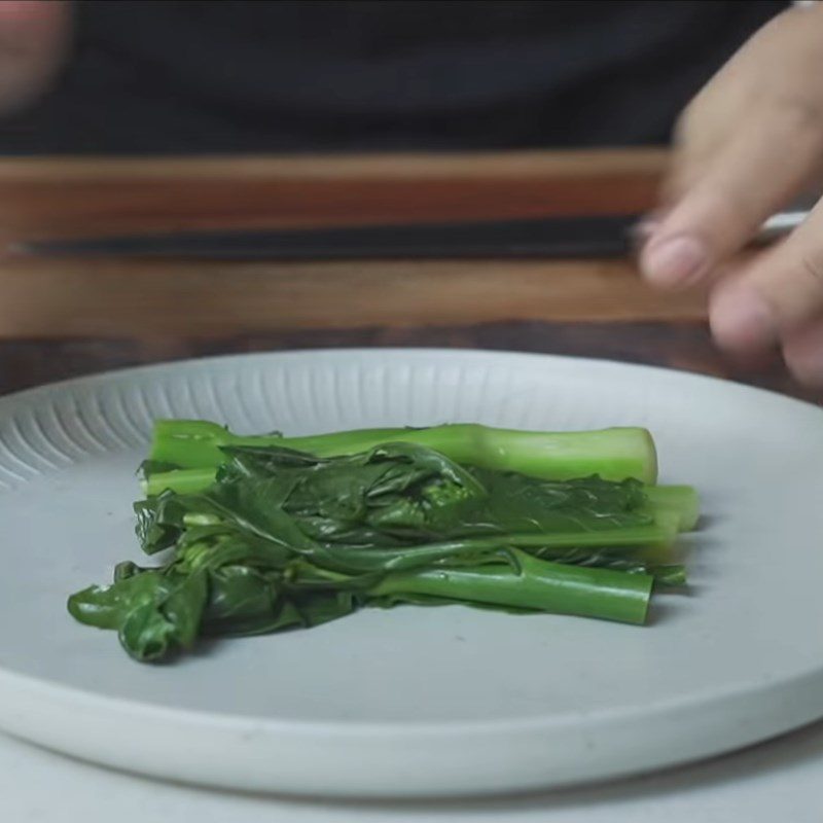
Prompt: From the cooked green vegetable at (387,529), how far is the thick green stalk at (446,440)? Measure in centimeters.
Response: Around 4.6 centimeters.

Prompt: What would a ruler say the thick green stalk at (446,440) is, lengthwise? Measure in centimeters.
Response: Approximately 12.1 centimeters.

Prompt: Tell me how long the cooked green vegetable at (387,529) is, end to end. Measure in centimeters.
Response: Maybe 13.8 centimeters.

